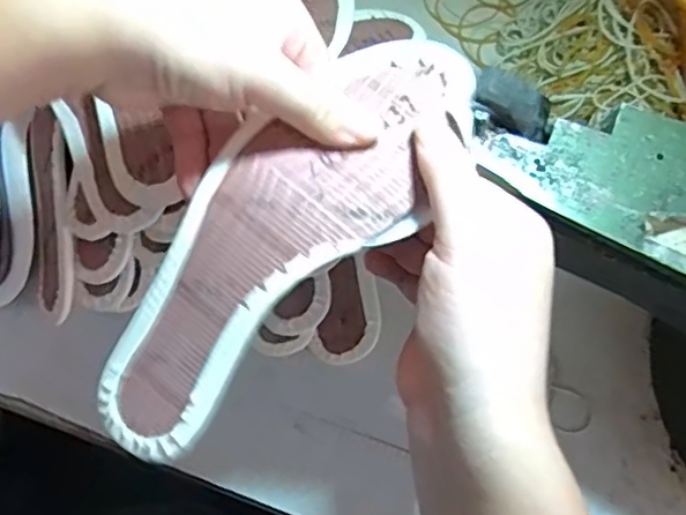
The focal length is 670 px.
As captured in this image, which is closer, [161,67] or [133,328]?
[161,67]

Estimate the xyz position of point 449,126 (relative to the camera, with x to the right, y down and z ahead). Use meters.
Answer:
(0.046, -0.057, 0.290)

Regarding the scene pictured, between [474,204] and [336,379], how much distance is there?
220 mm

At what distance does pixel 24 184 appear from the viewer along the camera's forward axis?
46.0cm

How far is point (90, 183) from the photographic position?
0.41 m

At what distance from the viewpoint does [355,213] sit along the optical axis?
281 millimetres

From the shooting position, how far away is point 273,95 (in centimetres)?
25.7

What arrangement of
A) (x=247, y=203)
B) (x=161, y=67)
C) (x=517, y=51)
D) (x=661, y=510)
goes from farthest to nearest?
(x=517, y=51)
(x=661, y=510)
(x=247, y=203)
(x=161, y=67)

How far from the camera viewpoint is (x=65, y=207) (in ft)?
1.43

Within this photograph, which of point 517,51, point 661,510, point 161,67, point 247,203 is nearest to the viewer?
point 161,67

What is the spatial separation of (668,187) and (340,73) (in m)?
0.15

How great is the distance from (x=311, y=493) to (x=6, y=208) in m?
0.28

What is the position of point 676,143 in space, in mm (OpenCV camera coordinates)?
(147, -50, 296)

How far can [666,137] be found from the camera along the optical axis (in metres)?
0.30

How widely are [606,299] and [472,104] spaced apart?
220 mm

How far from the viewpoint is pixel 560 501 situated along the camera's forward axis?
243mm

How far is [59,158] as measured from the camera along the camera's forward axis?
17.13 inches

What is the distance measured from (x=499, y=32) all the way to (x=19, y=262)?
0.39m

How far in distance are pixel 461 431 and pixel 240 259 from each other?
0.375 feet

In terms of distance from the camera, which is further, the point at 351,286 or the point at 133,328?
the point at 351,286

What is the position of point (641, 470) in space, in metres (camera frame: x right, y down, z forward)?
(0.193, 0.138, 0.436)

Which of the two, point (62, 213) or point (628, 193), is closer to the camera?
point (628, 193)

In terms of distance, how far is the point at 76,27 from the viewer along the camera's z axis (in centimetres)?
22.4
